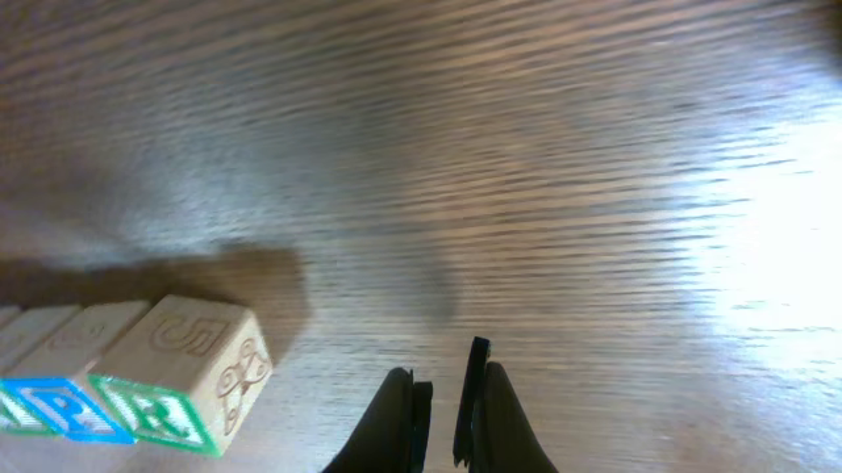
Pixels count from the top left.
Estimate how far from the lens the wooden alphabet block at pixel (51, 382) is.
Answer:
Approx. 11.5 centimeters.
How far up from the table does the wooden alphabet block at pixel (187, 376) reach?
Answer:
Approx. 3.0 centimeters.
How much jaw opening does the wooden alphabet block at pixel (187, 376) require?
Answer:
Approx. 4.6 centimeters.
